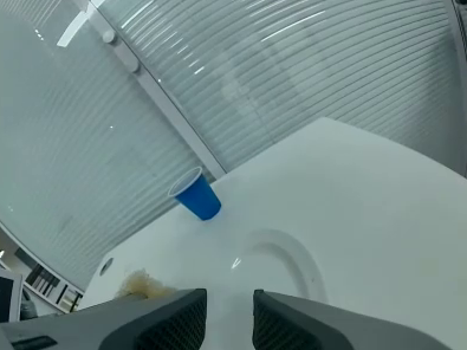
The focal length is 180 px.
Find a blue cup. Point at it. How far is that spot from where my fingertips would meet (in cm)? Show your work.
Where the fingertips would meet: at (221, 283), depth ≈ 10.7 cm
Blue cup: at (199, 196), depth ≈ 28.1 cm
Forward = object depth − fingertip depth = 28.1 − 10.7 = 17.4 cm
Right of the fingertips ≈ -4.6 cm
Down from the fingertips ≈ -5.8 cm
Distance = √(forward² + right² + down²) = √(17.4² + (-4.6)² + (-5.8)²) = 18.9 cm
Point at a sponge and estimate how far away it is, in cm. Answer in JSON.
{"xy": [136, 283], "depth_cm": 17.6}
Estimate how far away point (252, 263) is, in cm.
19.2
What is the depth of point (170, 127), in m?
0.417
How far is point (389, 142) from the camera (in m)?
0.188
